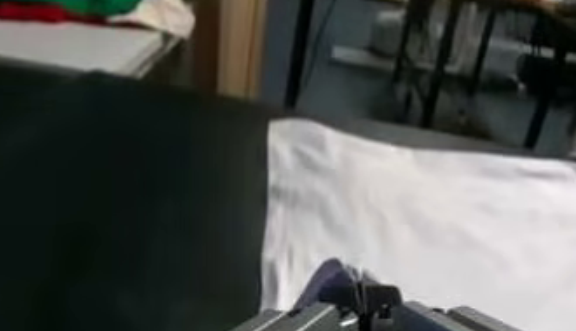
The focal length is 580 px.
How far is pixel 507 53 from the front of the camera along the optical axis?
3.93 metres

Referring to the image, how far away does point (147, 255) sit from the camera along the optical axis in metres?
0.39

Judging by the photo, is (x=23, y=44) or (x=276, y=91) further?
(x=276, y=91)

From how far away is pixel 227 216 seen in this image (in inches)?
17.29

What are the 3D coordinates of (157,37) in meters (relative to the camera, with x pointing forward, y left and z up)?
(0.847, 0.186, 0.186)

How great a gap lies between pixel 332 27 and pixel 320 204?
13.615ft

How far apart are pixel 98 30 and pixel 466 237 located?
1.956 ft

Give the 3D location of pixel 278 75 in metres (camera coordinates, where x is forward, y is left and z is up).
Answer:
(3.255, 0.047, 0.508)

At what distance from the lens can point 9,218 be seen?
398 millimetres

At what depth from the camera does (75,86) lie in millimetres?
620

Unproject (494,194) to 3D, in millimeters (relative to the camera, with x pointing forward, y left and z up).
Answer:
(532, -197, -27)

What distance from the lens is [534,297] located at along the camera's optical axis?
0.40 metres

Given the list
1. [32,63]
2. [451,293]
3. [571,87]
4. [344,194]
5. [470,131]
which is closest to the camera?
[451,293]

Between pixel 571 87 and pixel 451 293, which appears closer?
pixel 451 293

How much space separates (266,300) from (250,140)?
0.751ft

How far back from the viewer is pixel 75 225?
403mm

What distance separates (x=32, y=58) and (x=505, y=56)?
3797mm

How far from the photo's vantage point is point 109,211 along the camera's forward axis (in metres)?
0.42

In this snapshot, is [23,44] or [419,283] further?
[23,44]

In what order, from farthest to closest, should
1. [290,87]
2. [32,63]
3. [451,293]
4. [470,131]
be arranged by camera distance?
[470,131]
[290,87]
[32,63]
[451,293]

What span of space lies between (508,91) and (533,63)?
0.34 m

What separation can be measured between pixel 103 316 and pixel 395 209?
0.825 ft

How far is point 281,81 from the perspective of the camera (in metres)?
3.17
